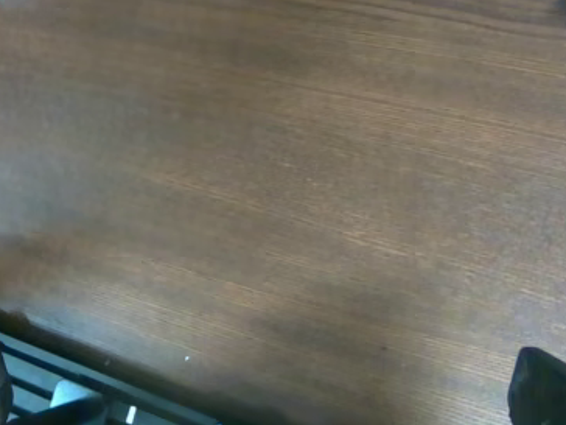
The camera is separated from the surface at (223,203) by 15.7 inches.
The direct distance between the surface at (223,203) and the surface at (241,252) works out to 1.7 inches.
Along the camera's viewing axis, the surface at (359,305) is 14.3 inches out.
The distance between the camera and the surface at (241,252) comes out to 15.3 inches.
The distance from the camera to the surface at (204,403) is 14.9 inches.
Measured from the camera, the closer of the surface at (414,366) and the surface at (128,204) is the surface at (414,366).
